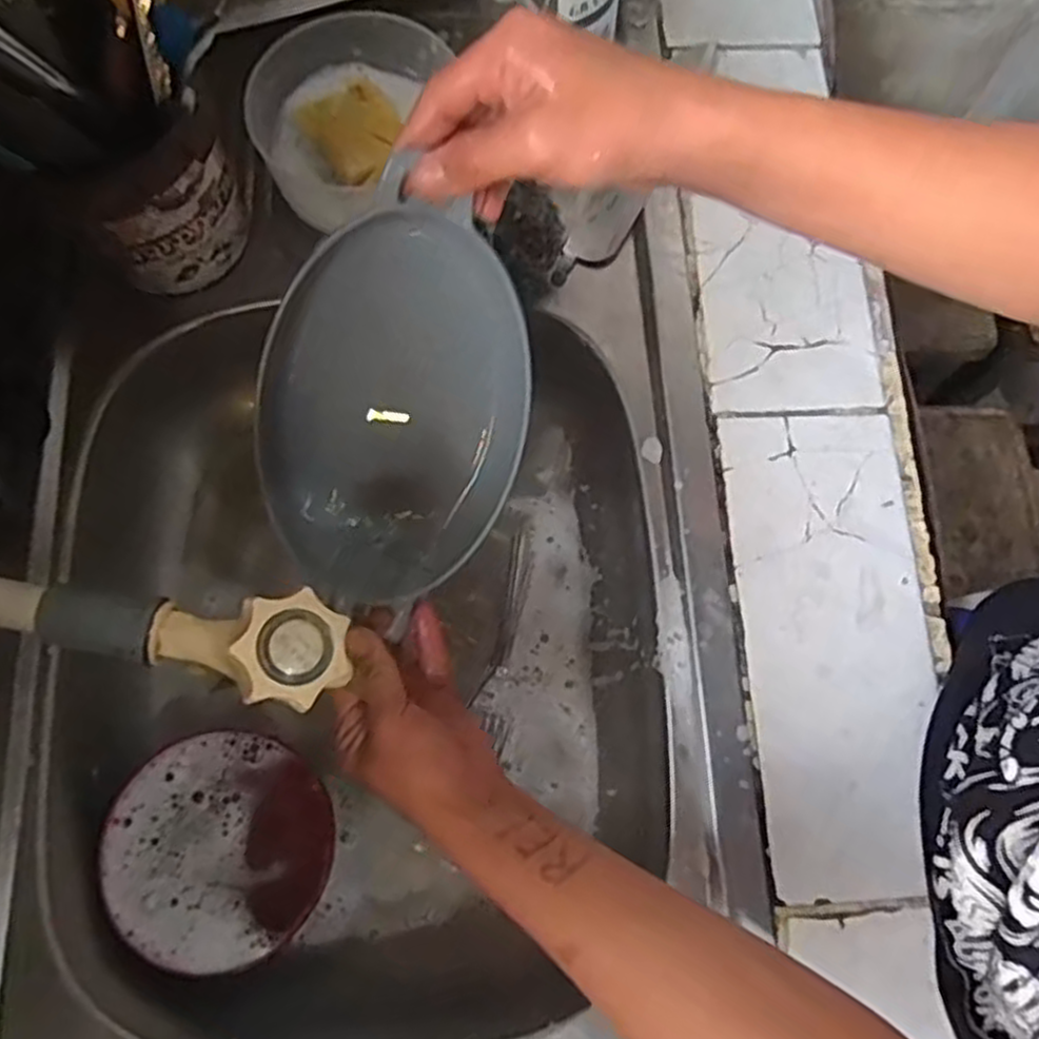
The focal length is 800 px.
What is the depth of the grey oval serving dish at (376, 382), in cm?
41.8
